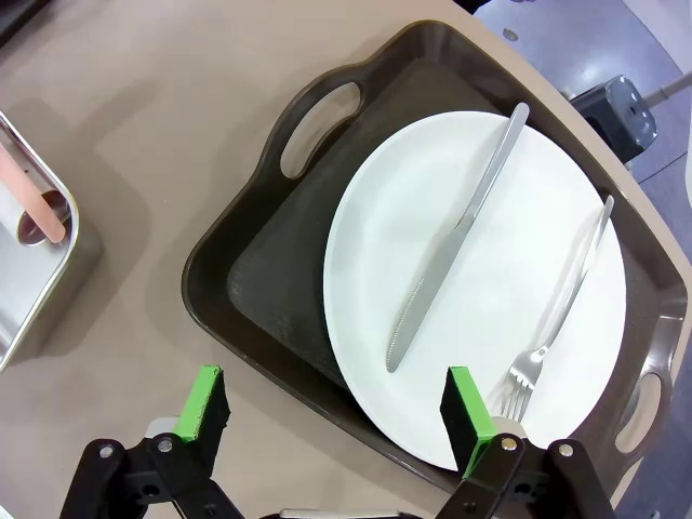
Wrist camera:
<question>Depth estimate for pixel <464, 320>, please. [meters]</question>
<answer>0.251</answer>
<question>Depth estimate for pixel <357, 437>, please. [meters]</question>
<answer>0.234</answer>
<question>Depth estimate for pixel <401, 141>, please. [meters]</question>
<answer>0.246</answer>
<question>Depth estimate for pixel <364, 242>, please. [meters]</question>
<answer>0.238</answer>
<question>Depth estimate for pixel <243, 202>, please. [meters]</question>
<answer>0.223</answer>
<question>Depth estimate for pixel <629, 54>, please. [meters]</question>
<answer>1.458</answer>
